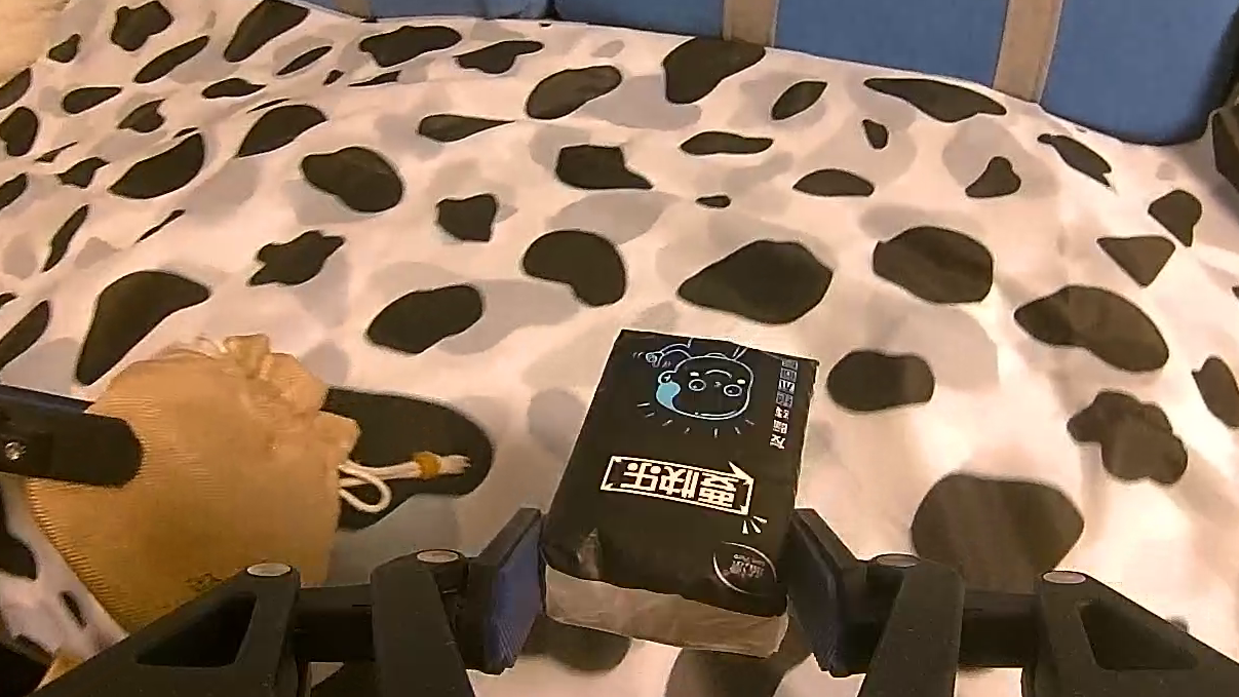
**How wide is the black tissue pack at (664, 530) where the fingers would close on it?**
4.1 centimeters

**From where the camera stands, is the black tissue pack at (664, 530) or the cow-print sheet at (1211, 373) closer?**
the black tissue pack

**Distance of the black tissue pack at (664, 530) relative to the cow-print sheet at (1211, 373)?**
37.9 centimeters

